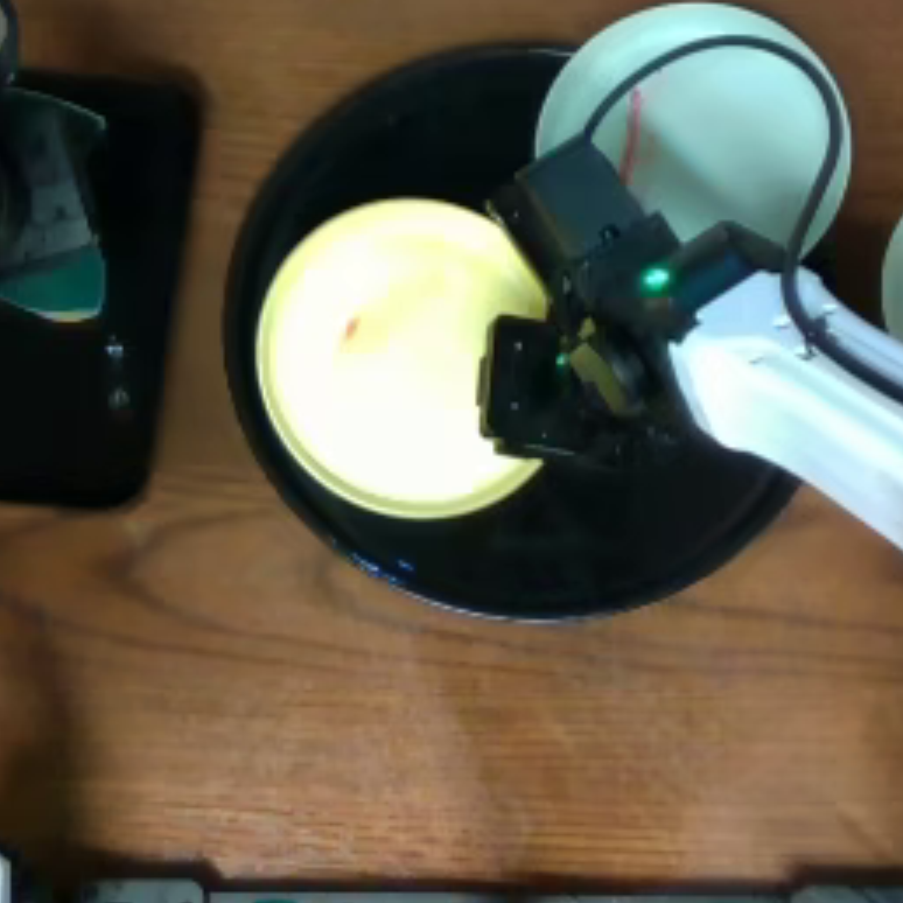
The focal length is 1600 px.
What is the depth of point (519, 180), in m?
0.715
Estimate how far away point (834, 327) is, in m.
0.586
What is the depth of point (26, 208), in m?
0.709
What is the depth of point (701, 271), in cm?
64.6
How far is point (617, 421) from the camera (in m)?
0.767
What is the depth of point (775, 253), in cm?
63.5
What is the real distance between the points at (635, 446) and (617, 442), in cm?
1.0
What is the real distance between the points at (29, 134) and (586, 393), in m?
0.283
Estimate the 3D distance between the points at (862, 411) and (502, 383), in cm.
28.2
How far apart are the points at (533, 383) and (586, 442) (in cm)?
4.0
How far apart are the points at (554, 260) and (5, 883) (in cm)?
36.2
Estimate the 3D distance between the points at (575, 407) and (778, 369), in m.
0.199
